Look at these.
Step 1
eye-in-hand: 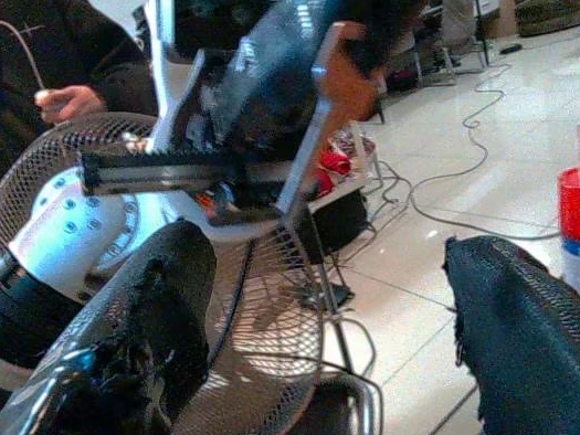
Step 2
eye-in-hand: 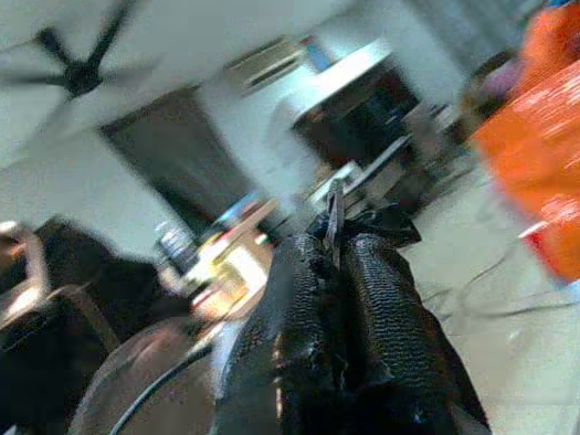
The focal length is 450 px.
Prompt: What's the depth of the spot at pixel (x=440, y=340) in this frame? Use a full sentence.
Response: Seen from the camera, the spot at pixel (x=440, y=340) lies at a depth of 2.6 in.

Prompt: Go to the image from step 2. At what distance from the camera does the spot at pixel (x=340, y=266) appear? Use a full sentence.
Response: The camera sees the spot at pixel (x=340, y=266) at a depth of 3.1 in.

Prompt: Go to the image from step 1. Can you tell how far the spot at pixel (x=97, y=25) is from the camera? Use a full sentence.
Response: The spot at pixel (x=97, y=25) has a depth from the camera of 32.8 in.

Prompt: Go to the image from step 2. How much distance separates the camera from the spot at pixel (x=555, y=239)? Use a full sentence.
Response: The spot at pixel (x=555, y=239) appears at a camera distance of 11.7 in.

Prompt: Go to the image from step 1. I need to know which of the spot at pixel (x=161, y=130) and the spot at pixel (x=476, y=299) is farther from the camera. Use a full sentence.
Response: Of the spot at pixel (x=161, y=130) and the spot at pixel (x=476, y=299), the one with the larger depth is the spot at pixel (x=161, y=130).

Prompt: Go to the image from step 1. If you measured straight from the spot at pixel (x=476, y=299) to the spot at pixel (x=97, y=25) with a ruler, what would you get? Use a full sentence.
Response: A straight line from the spot at pixel (x=476, y=299) to the spot at pixel (x=97, y=25) would be 36.7 in long.

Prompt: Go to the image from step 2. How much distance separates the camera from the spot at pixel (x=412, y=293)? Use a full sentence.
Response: The range from the camera to the spot at pixel (x=412, y=293) is 2.9 in.

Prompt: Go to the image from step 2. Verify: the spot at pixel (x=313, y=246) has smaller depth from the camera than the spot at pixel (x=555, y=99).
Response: Yes.

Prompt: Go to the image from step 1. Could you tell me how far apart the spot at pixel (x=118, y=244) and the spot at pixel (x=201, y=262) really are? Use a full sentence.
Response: The 3D distance between the spot at pixel (x=118, y=244) and the spot at pixel (x=201, y=262) comes to 5.4 in.

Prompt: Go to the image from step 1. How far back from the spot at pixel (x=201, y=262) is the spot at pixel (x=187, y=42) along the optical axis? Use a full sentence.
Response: The depth offset of the spot at pixel (x=187, y=42) relative to the spot at pixel (x=201, y=262) is 2.9 in.

